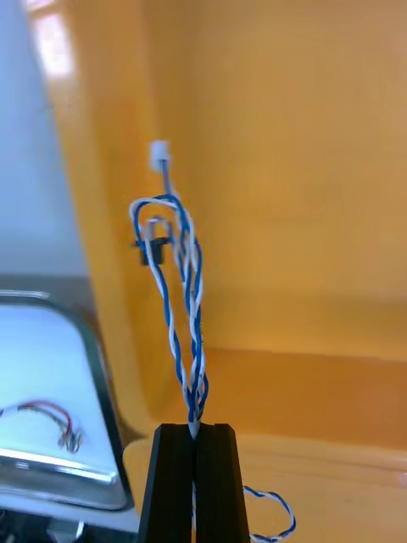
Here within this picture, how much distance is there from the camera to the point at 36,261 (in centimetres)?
24.2

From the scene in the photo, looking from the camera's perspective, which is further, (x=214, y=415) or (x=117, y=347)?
(x=214, y=415)

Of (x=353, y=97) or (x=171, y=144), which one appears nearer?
(x=353, y=97)

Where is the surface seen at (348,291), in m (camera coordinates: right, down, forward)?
(0.095, 0.012, 0.207)

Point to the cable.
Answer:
[183,280]

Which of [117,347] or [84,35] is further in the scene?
[117,347]

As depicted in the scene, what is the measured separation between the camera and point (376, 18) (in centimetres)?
14.5

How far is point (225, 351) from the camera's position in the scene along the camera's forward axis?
24.5cm

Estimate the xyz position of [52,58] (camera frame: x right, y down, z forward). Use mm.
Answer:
(-53, -79, 122)

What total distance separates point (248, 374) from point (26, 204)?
18.7 cm

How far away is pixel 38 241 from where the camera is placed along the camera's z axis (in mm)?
233

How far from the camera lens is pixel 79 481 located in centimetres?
34.5

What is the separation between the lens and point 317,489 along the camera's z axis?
0.211m

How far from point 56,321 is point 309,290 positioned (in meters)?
0.188

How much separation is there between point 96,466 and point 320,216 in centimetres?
33.2

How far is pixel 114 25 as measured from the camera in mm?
143

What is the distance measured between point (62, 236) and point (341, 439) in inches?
8.33

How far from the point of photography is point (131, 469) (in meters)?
0.225
